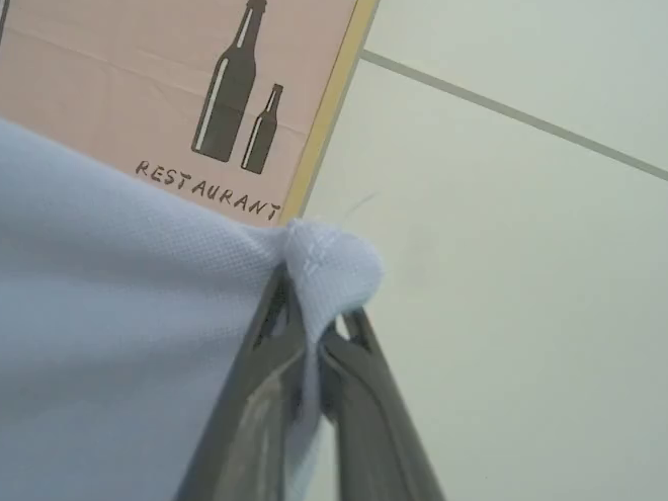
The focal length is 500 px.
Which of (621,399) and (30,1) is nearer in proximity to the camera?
(30,1)

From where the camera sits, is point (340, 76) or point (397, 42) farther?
point (397, 42)

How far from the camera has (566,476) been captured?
0.967m

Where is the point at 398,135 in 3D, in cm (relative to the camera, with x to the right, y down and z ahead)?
(9.5, -17.0, 74.2)

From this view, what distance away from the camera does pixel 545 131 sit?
768mm

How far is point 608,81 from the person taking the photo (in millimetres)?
758

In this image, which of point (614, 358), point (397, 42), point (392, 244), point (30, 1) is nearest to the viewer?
point (30, 1)

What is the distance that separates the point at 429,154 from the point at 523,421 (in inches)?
20.05

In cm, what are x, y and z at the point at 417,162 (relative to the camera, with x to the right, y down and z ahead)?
(12.6, -13.2, 75.9)

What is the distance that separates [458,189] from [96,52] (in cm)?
53.4

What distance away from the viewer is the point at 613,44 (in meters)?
0.741

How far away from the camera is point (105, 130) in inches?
21.45

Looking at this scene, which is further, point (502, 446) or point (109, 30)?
point (502, 446)

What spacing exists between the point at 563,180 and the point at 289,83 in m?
0.473

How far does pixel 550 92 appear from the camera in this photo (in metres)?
0.751

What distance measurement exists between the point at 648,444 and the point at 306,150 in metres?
0.860

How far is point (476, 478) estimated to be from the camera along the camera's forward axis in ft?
3.103

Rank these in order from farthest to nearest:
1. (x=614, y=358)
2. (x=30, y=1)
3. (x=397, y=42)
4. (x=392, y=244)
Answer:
(x=614, y=358) → (x=392, y=244) → (x=397, y=42) → (x=30, y=1)

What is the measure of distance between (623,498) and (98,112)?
1122 mm

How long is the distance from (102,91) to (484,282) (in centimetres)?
62.5

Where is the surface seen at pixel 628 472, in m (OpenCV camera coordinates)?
(0.545, 0.411, 0.982)

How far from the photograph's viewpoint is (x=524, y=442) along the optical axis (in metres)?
0.934

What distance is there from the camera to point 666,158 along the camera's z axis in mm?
806
